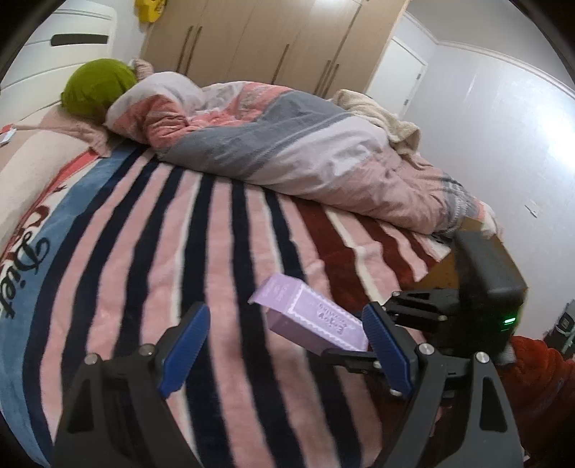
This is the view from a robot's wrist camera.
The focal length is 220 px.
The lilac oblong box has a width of 5 cm.
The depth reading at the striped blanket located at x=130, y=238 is 25 cm.
